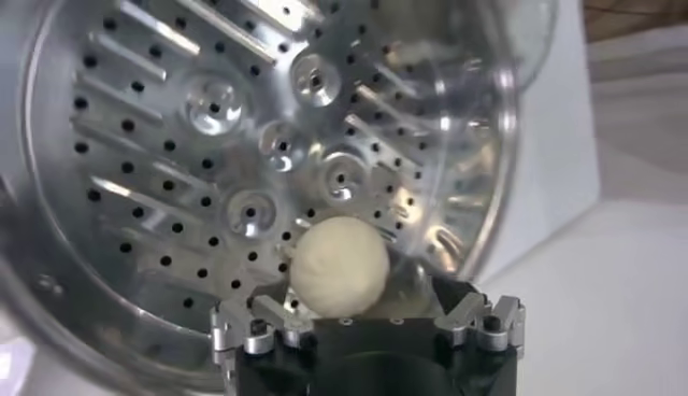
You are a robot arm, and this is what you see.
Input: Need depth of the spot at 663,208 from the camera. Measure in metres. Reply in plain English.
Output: From where the picture was taken, the spot at 663,208 is about 0.596 metres away.
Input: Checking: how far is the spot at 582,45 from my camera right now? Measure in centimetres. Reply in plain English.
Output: Measured from the camera, the spot at 582,45 is 58.4 centimetres away.
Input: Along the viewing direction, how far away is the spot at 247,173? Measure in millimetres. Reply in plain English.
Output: The spot at 247,173 appears at a camera distance of 244 millimetres.
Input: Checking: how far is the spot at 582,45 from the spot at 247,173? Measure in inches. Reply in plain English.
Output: Straight-line distance, the spot at 582,45 to the spot at 247,173: 24.5 inches.
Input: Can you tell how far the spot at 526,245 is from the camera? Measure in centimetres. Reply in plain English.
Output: From the viewpoint of this photo, the spot at 526,245 is 60.1 centimetres away.
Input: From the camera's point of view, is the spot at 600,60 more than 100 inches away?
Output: nope
